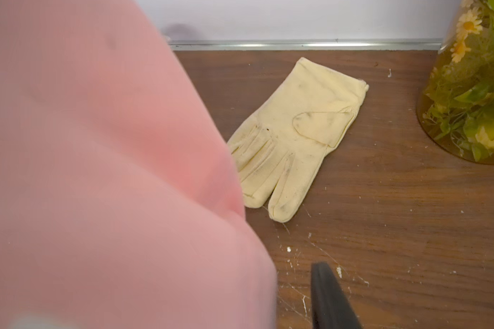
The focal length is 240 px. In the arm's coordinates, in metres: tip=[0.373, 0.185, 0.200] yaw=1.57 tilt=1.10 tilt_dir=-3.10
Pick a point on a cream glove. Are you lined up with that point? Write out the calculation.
Cream glove: pixel (280, 144)
Where the gripper would land if lowered straight down: (294, 307)
Gap right in the picture ≈ -0.014 m
Gap up in the picture ≈ 0.179 m
Picture right, in the arm's axes = (cos(yaw), sin(yaw)) = (cos(1.57), sin(1.57)) = (0.001, 1.000)
Picture up, in the arm's axes = (-sin(yaw), cos(yaw)) = (-1.000, 0.001)
Move = gap right × picture right + gap up × picture up = -0.014 × (0.001, 1.000) + 0.179 × (-1.000, 0.001) = (-0.179, -0.014) m
Goal = tip + move = (0.373, 0.185) + (-0.179, -0.014) = (0.194, 0.171) m
Length of the move = √((-0.179)² + (-0.014)²) = 0.180 m
Lined up (within 0.02 m)? 0.180 ≥ 0.02, so no
